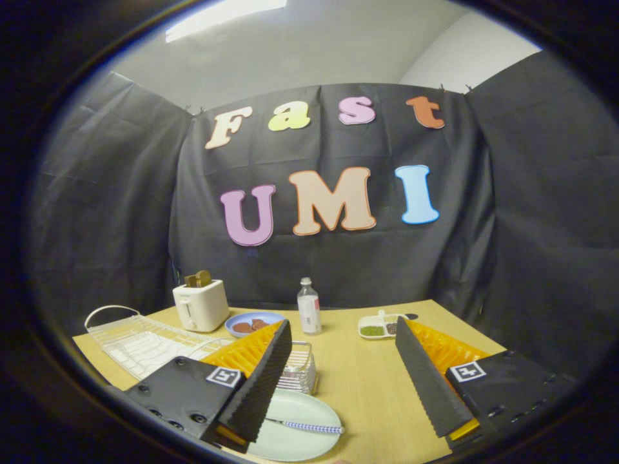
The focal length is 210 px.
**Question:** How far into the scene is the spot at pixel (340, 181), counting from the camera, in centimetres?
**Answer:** 92.5

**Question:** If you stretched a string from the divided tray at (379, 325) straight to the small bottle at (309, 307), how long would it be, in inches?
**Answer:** 8.3

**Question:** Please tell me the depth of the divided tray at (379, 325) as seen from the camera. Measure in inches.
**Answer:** 20.6

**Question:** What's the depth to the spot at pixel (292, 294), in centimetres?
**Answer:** 95.3

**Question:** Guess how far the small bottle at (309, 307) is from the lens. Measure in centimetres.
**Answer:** 56.1

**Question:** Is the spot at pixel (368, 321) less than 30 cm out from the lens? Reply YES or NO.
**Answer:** NO.

